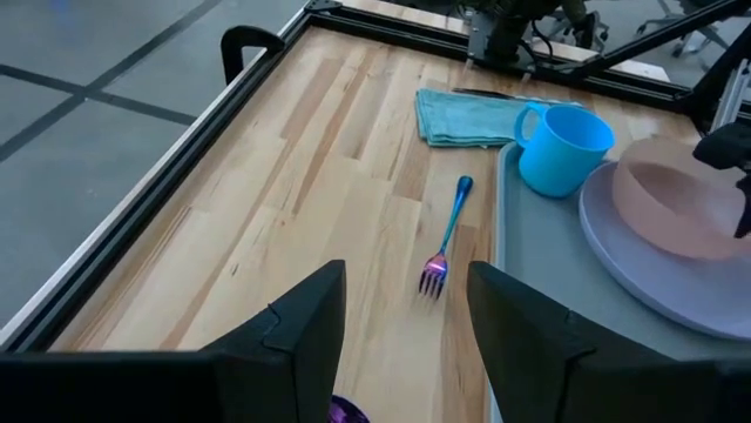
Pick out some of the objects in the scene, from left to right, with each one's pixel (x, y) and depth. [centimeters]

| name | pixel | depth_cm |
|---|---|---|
| iridescent metal fork | [435, 269] | 40.4 |
| teal folded cloth | [444, 119] | 58.3 |
| gray tray | [541, 242] | 44.6 |
| blue plastic mug | [568, 142] | 42.8 |
| pink plastic bowl | [683, 206] | 51.0 |
| lavender plate | [711, 297] | 42.7 |

